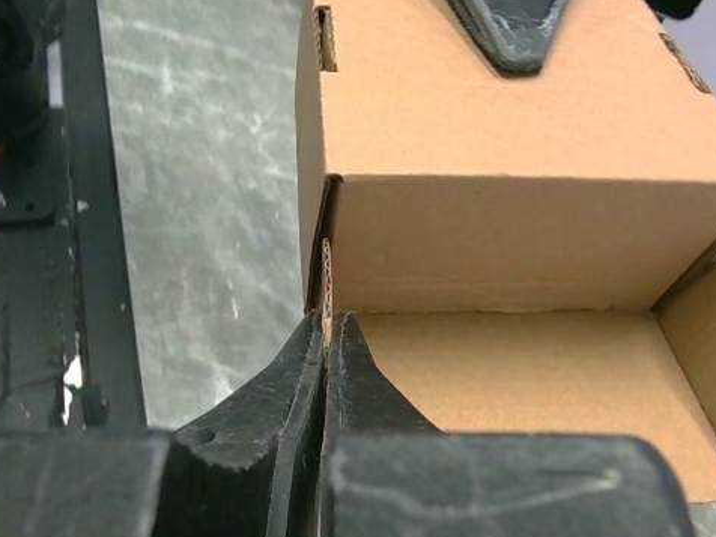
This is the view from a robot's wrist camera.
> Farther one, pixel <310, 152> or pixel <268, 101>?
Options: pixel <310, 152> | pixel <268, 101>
pixel <268, 101>
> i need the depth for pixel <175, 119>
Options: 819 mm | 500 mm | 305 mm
500 mm
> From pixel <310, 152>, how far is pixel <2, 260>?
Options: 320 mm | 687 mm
320 mm
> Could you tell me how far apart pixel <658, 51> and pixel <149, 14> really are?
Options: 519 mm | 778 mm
519 mm
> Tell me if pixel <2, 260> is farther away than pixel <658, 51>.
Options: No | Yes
Yes
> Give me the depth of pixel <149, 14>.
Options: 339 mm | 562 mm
562 mm
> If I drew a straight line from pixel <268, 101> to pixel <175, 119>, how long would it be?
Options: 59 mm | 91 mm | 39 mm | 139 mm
91 mm
